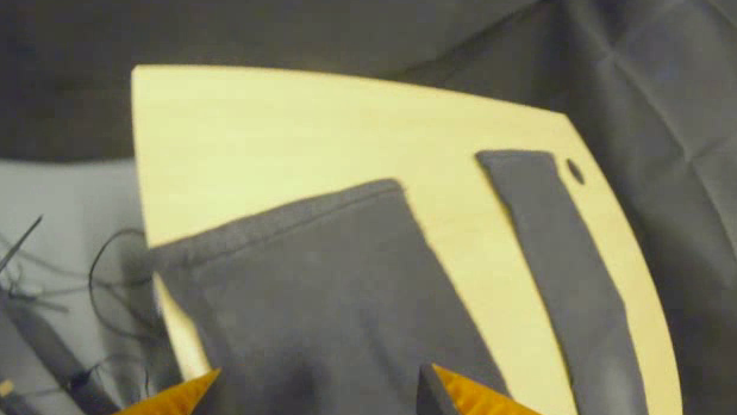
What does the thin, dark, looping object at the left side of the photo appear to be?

It appears to be a thin cable or wire.

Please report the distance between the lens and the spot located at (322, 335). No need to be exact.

Maybe 10 inches.

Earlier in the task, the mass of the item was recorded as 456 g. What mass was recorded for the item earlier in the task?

The recorded mass was 456 g.

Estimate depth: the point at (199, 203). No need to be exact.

It's 10 inches away.

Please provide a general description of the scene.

A pale yellow board with a curved edge and a small hole lies at an angle, with dark grey, fabric-like material across parts of it. Dark, creased cloth surrounds much of the board, and a lighter grey area is visible at the left.

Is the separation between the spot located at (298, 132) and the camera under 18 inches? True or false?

true

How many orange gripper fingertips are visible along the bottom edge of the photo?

Two orange fingertips.

